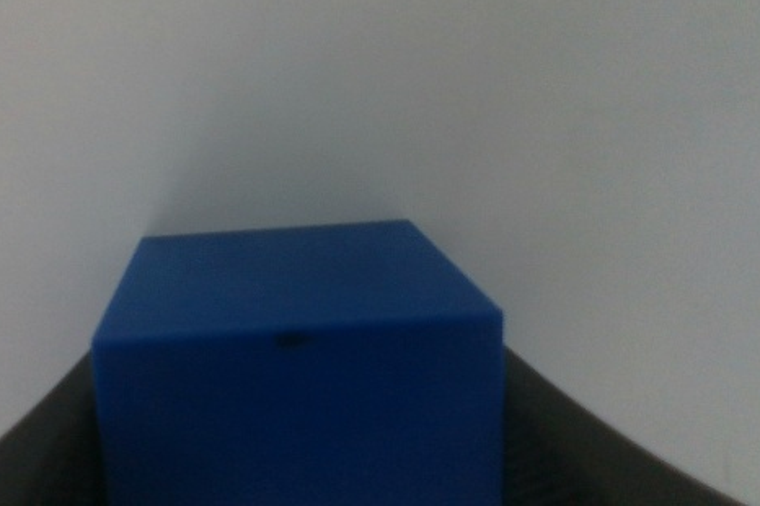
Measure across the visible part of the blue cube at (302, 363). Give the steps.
Physical size: about 5.3 cm
Endpoints: (93, 363), (501, 363)
Apparent size = 501 - 93 = 408 px
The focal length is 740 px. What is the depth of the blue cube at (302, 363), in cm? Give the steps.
Distance = focal length * physical size / apparent size = 740 * 5.3 / 408 = 9.6 cm
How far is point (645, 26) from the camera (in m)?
0.138
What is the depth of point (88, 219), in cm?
13.3
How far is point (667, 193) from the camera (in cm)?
14.5
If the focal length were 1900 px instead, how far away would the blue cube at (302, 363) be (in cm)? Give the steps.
Distance = focal length * physical size / apparent size = 1900 * 5.3 / 408 = 24.7 cm
